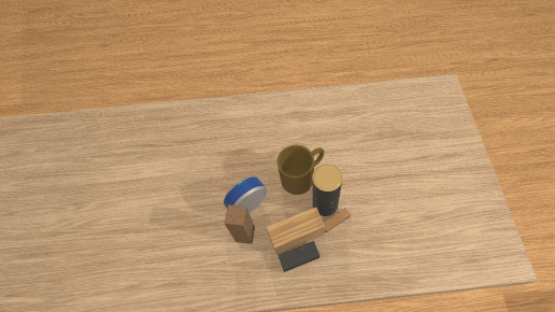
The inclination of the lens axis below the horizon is 61°.
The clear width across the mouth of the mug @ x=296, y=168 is 65 mm.
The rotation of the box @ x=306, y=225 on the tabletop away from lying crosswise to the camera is 21°.
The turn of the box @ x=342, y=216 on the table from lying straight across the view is 32°.
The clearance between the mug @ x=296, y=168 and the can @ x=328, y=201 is 19 mm.
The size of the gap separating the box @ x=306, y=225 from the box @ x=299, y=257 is 6 mm.
